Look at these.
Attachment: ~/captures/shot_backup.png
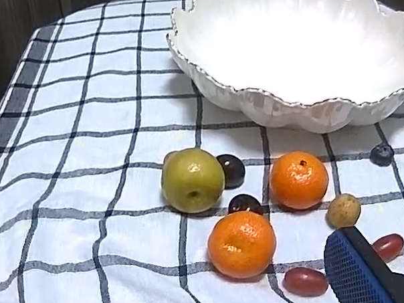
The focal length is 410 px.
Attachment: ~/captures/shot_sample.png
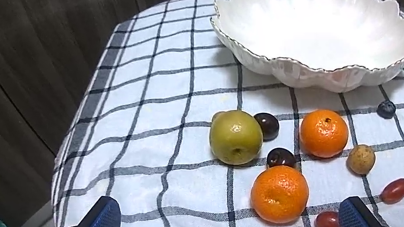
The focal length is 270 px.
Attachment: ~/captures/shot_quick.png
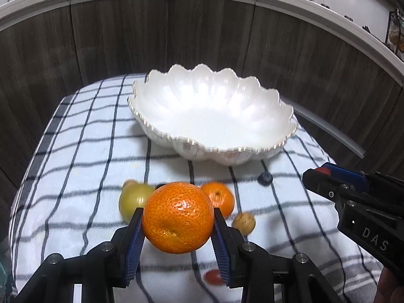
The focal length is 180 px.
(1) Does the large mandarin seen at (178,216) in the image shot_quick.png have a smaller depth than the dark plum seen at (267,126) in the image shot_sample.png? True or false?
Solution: true
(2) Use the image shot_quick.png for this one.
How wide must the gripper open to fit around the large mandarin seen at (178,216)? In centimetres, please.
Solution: about 4.0 cm
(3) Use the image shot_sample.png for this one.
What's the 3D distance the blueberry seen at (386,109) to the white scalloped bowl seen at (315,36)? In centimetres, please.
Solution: about 17.3 cm
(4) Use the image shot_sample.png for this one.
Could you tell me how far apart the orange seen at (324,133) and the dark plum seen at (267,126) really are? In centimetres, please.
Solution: about 5.5 cm
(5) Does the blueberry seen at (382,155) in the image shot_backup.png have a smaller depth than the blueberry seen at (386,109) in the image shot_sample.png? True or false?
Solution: false
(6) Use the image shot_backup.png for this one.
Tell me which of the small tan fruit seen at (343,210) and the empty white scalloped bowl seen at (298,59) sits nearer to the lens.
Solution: the small tan fruit
